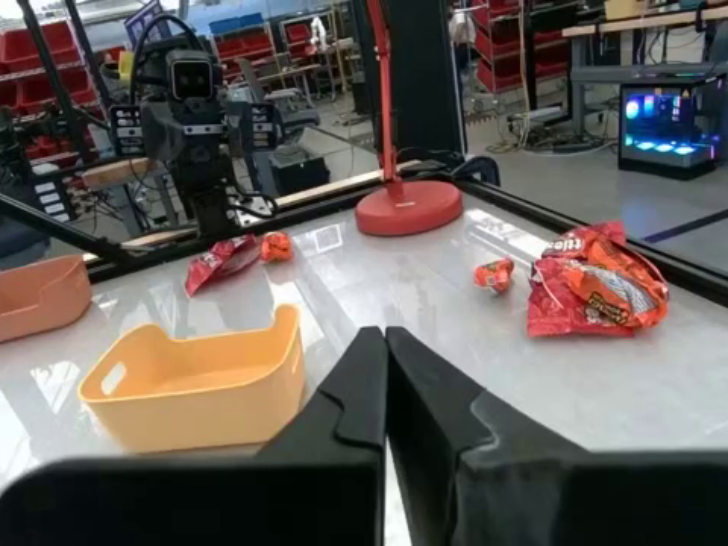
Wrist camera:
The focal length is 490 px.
| the spot at pixel (581, 69) z-depth | 377cm |
| the spot at pixel (164, 320) camera distance | 54cm |
| distance between the spot at pixel (636, 404) and the spot at pixel (581, 69) | 409cm |
| the spot at pixel (44, 197) to the spot at pixel (721, 237) straight line | 285cm |
| direct distance the spot at pixel (144, 251)–the spot at pixel (164, 320) | 21cm |
| how much farther the spot at pixel (144, 251) is than the spot at pixel (636, 404) | 40cm |
